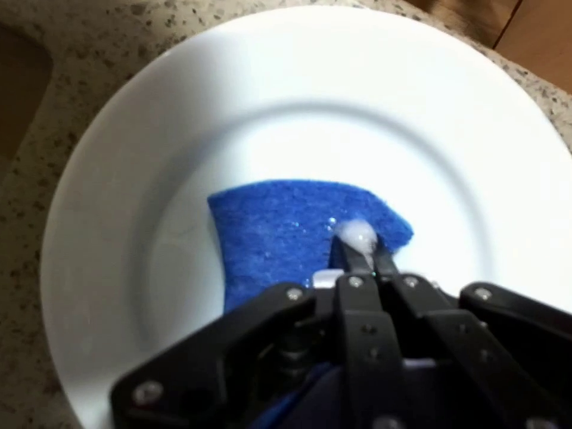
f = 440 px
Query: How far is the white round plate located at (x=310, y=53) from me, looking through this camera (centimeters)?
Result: 16.6
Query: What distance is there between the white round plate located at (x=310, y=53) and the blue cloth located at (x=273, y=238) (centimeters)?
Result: 7.2
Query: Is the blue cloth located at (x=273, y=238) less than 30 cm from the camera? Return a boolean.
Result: true
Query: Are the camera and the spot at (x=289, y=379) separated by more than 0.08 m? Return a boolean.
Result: true
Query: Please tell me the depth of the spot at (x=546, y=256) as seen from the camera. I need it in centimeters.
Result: 17.7
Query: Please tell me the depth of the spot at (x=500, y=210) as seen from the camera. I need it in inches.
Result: 7.0
